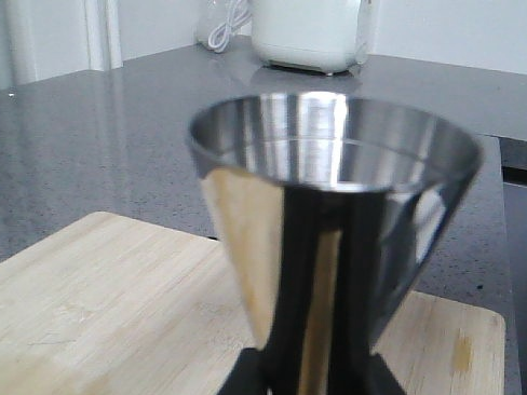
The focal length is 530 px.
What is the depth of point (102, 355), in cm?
24.8
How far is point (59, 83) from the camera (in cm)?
74.3
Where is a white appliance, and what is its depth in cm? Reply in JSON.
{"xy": [309, 35], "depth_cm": 93.6}
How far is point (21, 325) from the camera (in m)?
0.261
